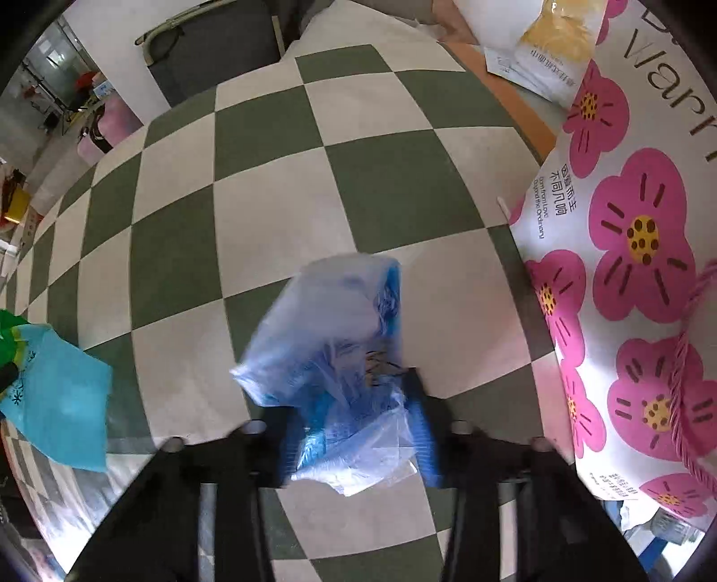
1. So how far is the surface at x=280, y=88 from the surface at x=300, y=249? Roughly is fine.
14 cm
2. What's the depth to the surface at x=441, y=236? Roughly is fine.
14 cm
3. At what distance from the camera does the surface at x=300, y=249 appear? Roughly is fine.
14 cm
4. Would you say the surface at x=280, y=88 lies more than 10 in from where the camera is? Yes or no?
No
